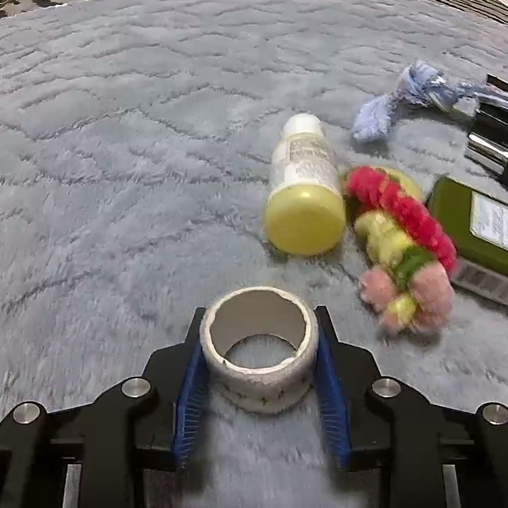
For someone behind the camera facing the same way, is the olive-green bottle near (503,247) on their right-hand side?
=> yes
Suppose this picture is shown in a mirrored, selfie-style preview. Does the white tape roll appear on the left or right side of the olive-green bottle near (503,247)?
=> right
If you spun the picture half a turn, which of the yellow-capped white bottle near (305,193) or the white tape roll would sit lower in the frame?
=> the yellow-capped white bottle
